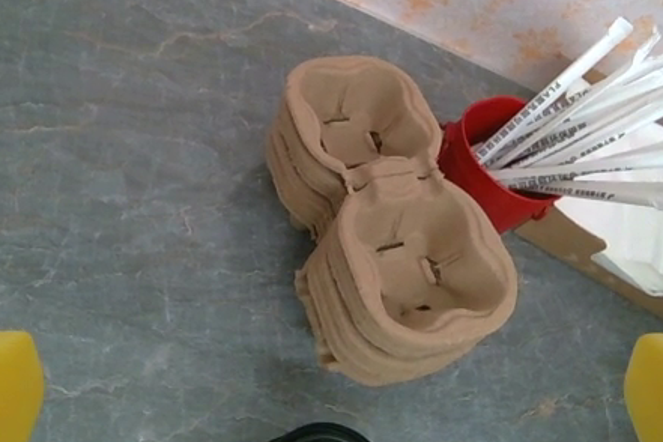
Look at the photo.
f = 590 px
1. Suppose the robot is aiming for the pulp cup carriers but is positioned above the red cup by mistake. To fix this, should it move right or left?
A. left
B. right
A
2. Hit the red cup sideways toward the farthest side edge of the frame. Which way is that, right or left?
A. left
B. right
A
